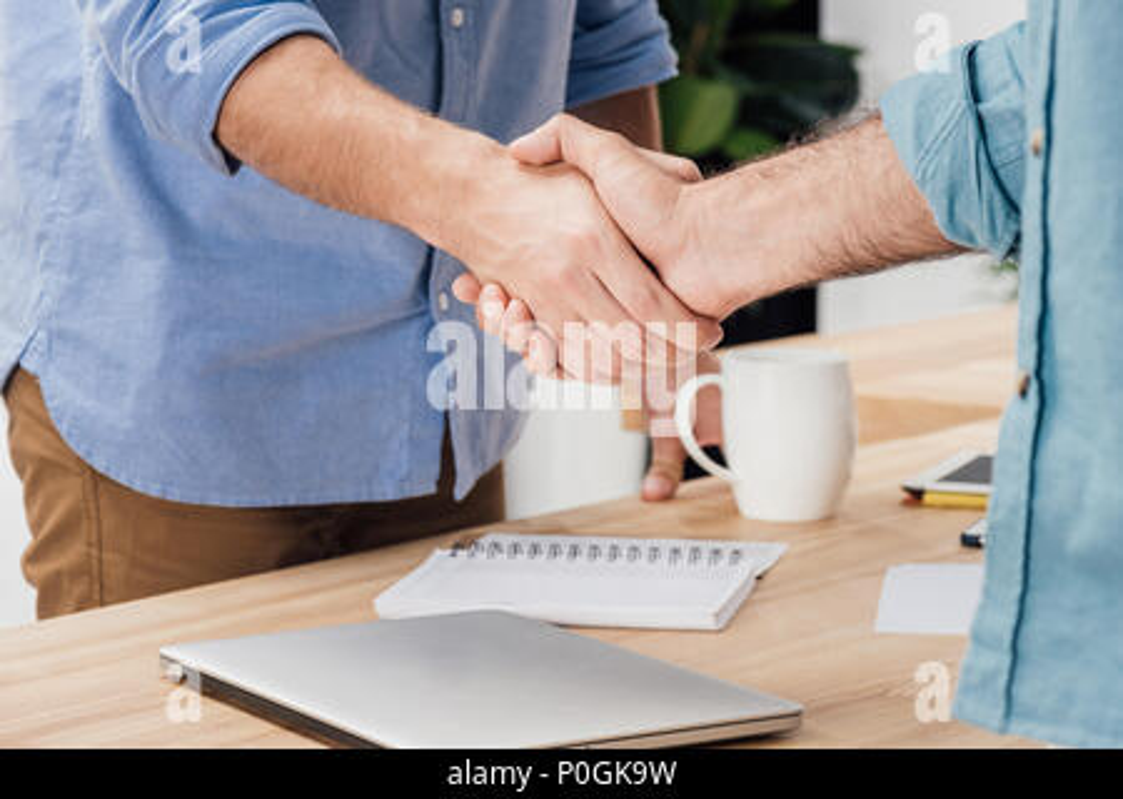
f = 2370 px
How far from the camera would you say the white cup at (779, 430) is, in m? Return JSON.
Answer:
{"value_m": 1.52}
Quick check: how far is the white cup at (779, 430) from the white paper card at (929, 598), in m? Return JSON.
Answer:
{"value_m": 0.23}
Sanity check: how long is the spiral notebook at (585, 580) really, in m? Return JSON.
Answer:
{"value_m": 0.23}
